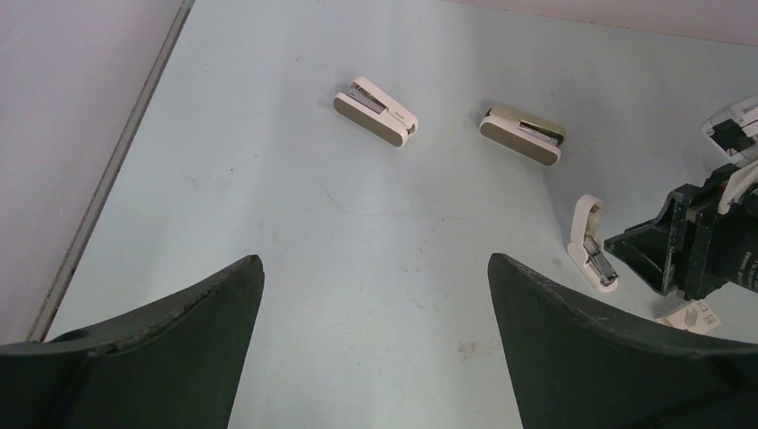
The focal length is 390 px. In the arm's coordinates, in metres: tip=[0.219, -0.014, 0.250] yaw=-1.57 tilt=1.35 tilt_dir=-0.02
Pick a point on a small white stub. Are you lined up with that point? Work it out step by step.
Small white stub: pixel (693, 317)
Where the gripper would land, going straight down: (355, 348)
Error right in the image ~ 0.355 m
Error up in the image ~ 0.032 m
Image right, in the arm's axes = (cos(yaw), sin(yaw)) = (cos(-1.57), sin(-1.57)) = (0.001, -1.000)
Image up, in the arm's axes = (-sin(yaw), cos(yaw)) = (1.000, 0.001)
Move = error right * image right + error up * image up = 0.355 * (0.001, -1.000) + 0.032 * (1.000, 0.001) = (0.032, -0.355) m
Target = tip + move = (0.219, -0.014) + (0.032, -0.355) = (0.251, -0.369) m
Length of the move = sqrt(0.032**2 + (-0.355)**2) = 0.356 m
Lined up (within 0.02 m)? 0.356 >= 0.02, so no
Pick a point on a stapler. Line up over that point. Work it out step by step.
Stapler: pixel (366, 106)
Where the gripper would land, going straight down: (355, 348)
Error right in the image ~ 0.005 m
Error up in the image ~ 0.279 m
Image right, in the arm's axes = (cos(yaw), sin(yaw)) = (cos(-1.57), sin(-1.57)) = (0.001, -1.000)
Image up, in the arm's axes = (-sin(yaw), cos(yaw)) = (1.000, 0.001)
Move = error right * image right + error up * image up = 0.005 * (0.001, -1.000) + 0.279 * (1.000, 0.001) = (0.279, -0.005) m
Target = tip + move = (0.219, -0.014) + (0.279, -0.005) = (0.498, -0.019) m
Length of the move = sqrt(0.279**2 + (-0.005)**2) = 0.279 m
Lined up before the move (within 0.02 m)? 0.279 >= 0.02, so no
